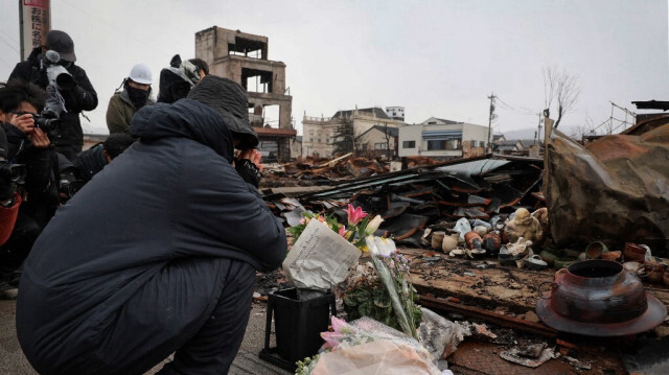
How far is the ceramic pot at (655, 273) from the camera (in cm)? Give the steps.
Edges: (645, 274), (668, 274)
Actual size ≈ 19.9 cm
Size in the image = 668 - 645 = 23 px
Focal length ≈ 440 px
Distance from the camera = focal length × actual size / size in the image = 440 × 19.9 / 23 = 380.7 cm
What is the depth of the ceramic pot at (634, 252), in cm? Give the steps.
Edges: (622, 252), (646, 252)
Actual size ≈ 22.6 cm
Size in the image = 646 - 622 = 24 px
Distance from the camera = focal length × actual size / size in the image = 440 × 22.6 / 24 = 414.3 cm
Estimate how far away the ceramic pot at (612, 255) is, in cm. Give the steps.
Edges: (601, 255), (621, 255)
Actual size ≈ 19.0 cm
Size in the image = 621 - 601 = 20 px
Distance from the camera = focal length × actual size / size in the image = 440 × 19.0 / 20 = 418.0 cm
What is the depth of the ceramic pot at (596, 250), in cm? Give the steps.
Edges: (585, 251), (608, 251)
Actual size ≈ 23.1 cm
Size in the image = 608 - 585 = 23 px
Distance from the camera = focal length × actual size / size in the image = 440 × 23.1 / 23 = 441.9 cm
